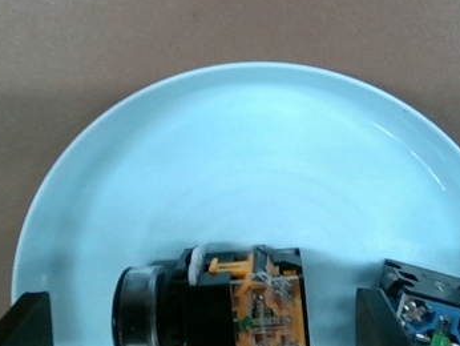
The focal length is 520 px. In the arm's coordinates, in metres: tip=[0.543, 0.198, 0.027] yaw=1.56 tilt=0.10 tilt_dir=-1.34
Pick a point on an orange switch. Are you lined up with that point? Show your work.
Orange switch: pixel (222, 324)
Going straight down, the gripper lands at: (210, 289)
Gap right in the picture: about 0.004 m
Gap up in the picture: about -0.011 m
Picture right, in the arm's axes = (cos(yaw), sin(yaw)) = (cos(1.56), sin(1.56)) = (0.011, 1.000)
Picture up, in the arm's axes = (-sin(yaw), cos(yaw)) = (-1.000, 0.011)
Move = gap right * picture right + gap up * picture up = 0.004 * (0.011, 1.000) + (-0.011) * (-1.000, 0.011) = (0.011, 0.004) m
Goal = tip + move = (0.543, 0.198) + (0.011, 0.004) = (0.554, 0.202) m
Distance to move = sqrt(0.011^2 + 0.004^2) = 0.012 m
Lined up (within 0.02 m)? 0.012 < 0.02, so yes
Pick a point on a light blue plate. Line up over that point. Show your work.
Light blue plate: pixel (262, 140)
Going straight down, the gripper lands at: (210, 289)
Gap right in the picture: about 0.017 m
Gap up in the picture: about 0.045 m
Picture right, in the arm's axes = (cos(yaw), sin(yaw)) = (cos(1.56), sin(1.56)) = (0.011, 1.000)
Picture up, in the arm's axes = (-sin(yaw), cos(yaw)) = (-1.000, 0.011)
Move = gap right * picture right + gap up * picture up = 0.017 * (0.011, 1.000) + 0.045 * (-1.000, 0.011) = (-0.045, 0.017) m
Goal = tip + move = (0.543, 0.198) + (-0.045, 0.017) = (0.498, 0.215) m
Distance to move = sqrt((-0.045)^2 + 0.017^2) = 0.048 m
Lined up before moving (within 0.02 m)? 0.048 >= 0.02, so no
